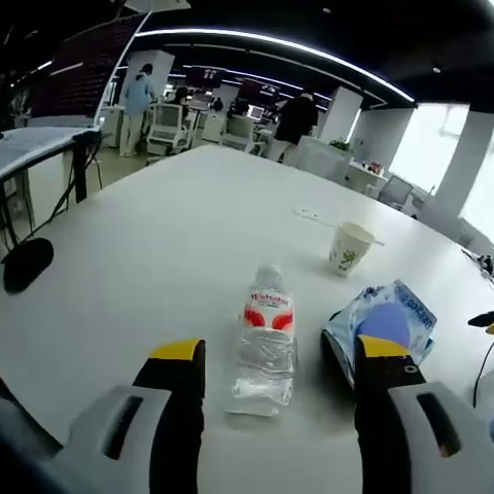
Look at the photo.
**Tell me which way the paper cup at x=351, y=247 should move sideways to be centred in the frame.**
left

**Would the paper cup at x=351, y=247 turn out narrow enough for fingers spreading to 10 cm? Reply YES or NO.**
YES

